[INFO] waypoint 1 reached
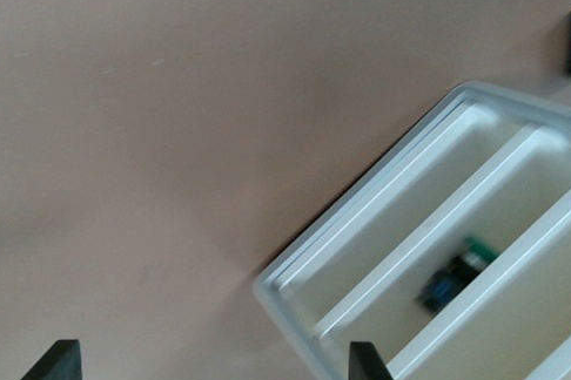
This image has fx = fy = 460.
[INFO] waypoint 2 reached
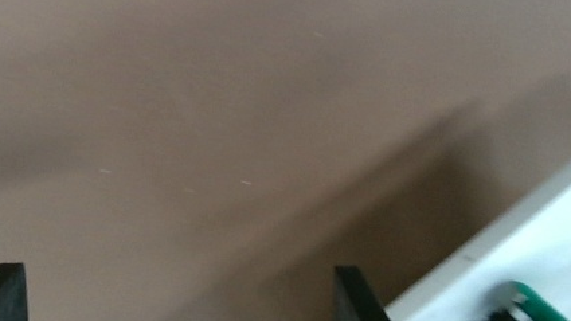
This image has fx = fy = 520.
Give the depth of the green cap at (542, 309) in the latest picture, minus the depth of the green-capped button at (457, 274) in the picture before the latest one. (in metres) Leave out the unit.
-0.096
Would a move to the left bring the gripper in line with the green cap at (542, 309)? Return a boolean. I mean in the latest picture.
false
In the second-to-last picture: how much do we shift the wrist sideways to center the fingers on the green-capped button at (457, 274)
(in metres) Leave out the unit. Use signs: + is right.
0.202
